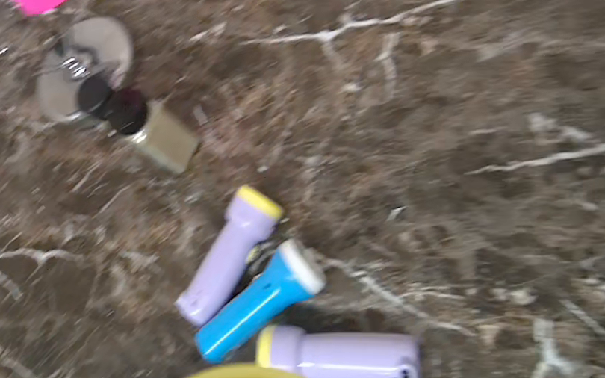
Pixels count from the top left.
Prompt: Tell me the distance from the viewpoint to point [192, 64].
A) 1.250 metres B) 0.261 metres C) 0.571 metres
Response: C

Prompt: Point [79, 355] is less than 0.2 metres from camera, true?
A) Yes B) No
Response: B

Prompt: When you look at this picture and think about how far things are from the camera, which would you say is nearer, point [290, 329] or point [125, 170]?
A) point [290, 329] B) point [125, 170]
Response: A

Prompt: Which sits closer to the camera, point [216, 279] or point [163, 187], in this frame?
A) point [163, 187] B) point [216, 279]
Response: B

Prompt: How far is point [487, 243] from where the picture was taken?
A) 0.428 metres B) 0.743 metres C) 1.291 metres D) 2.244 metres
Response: A

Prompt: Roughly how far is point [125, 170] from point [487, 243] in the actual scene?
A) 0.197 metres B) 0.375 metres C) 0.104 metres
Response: B

